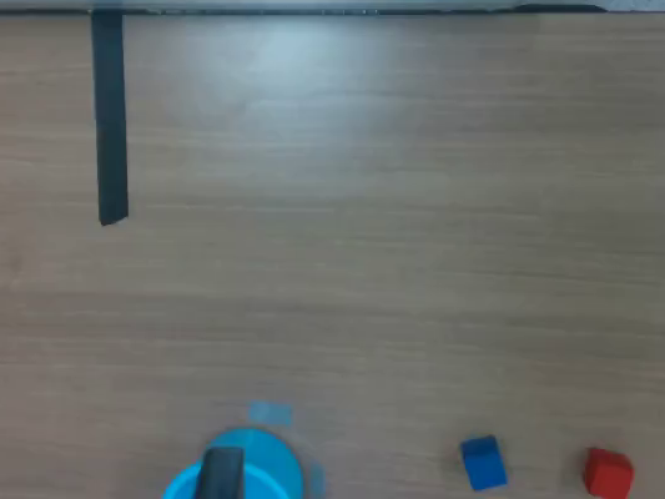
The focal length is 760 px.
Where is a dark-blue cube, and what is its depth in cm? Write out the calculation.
Pixel: (484, 464)
Edge pixels: (465, 468), (500, 458)
Apparent size = √((500 - 465)² + (468 - 458)²) = 36 px
True size ≈ 2.5 cm
Depth = focal length · true size / apparent size = 760 · 2.5 / 36 = 52.8 cm
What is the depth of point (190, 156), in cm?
56.9
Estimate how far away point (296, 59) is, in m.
0.549
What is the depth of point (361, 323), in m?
0.567
